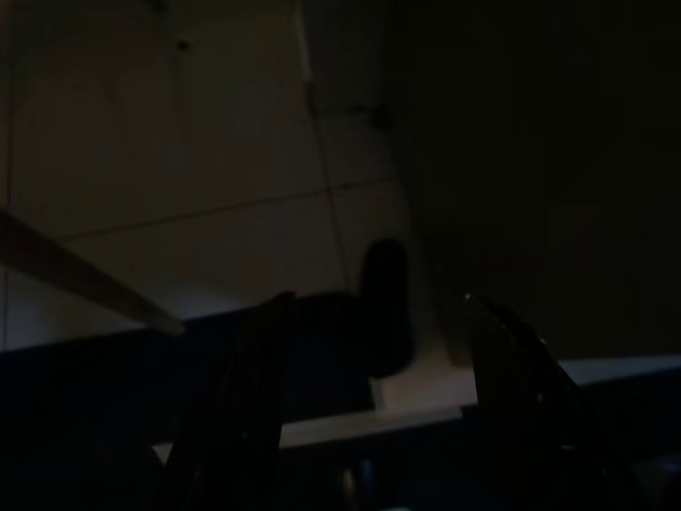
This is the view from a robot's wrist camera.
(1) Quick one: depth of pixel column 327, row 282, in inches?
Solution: Approximately 28.3 inches
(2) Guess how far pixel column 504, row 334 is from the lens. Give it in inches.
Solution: Approximately 3.6 inches
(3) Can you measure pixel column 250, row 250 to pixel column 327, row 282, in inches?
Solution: Approximately 5.5 inches
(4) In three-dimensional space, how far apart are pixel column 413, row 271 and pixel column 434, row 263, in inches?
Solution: Approximately 2.1 inches
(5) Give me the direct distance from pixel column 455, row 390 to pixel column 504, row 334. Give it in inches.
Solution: Approximately 24.6 inches
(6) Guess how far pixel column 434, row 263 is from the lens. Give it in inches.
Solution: Approximately 26.3 inches
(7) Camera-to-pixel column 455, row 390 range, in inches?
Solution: Approximately 26.3 inches
